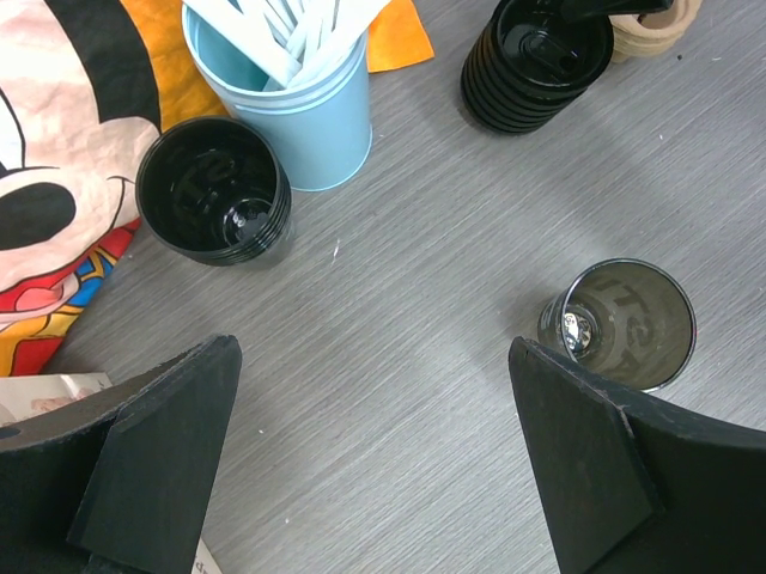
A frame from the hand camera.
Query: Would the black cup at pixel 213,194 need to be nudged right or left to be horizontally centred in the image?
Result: right
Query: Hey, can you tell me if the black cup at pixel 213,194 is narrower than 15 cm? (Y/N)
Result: Y
